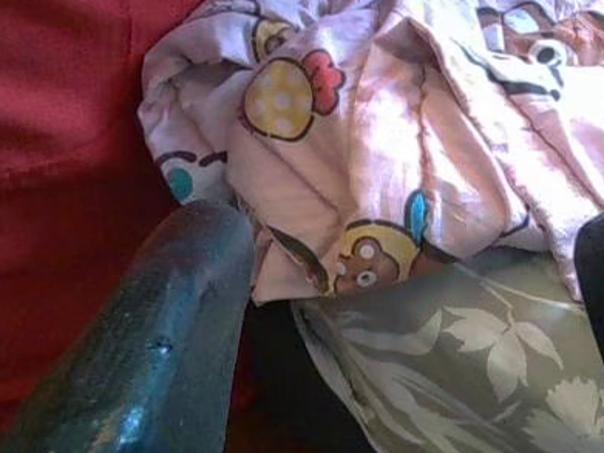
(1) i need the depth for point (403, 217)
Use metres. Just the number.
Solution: 0.403
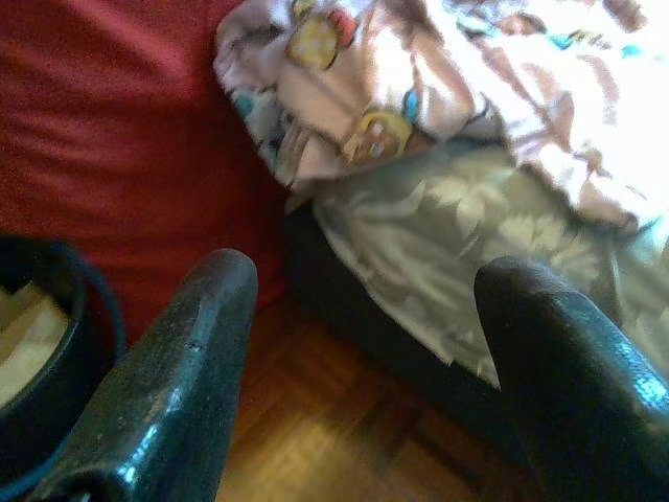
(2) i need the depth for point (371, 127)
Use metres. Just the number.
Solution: 0.402
